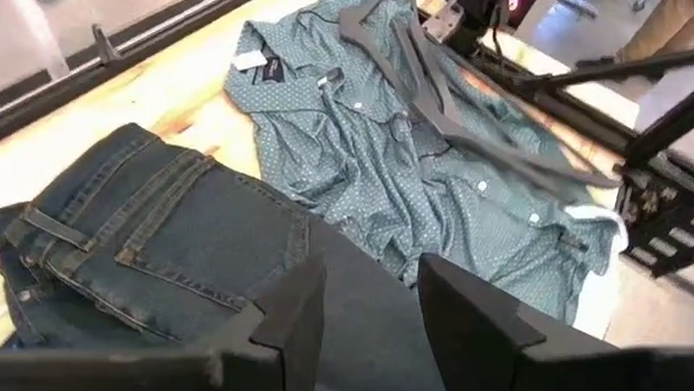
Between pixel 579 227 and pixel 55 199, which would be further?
pixel 579 227

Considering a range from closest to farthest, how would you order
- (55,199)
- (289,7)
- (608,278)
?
(55,199) < (608,278) < (289,7)

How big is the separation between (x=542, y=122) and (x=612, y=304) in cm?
33.2

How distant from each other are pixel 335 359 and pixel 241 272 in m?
0.128

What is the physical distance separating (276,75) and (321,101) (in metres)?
0.081

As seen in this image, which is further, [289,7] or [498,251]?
[289,7]

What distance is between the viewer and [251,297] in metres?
0.383

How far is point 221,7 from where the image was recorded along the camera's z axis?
67.7 centimetres

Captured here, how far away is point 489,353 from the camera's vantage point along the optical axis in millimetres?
66

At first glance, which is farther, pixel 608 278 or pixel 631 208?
pixel 631 208

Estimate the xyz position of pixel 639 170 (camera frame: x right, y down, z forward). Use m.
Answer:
(0.523, -0.045, 0.697)

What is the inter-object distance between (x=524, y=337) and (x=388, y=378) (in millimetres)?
331

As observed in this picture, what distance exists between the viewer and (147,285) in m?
0.373

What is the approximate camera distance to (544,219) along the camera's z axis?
0.569m

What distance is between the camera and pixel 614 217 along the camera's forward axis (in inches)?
22.81

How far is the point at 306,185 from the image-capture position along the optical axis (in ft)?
1.653

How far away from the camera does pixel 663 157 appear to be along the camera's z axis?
690 millimetres

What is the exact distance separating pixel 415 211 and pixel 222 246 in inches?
9.99

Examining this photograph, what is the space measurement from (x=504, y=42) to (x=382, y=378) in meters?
0.713

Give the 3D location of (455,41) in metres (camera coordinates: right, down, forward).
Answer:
(0.205, -0.292, 0.743)

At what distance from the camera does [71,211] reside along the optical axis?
0.395 m

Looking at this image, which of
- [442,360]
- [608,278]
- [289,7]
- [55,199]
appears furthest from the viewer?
[289,7]

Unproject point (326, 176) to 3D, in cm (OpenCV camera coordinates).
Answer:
(-2.8, -2.5, 52.0)
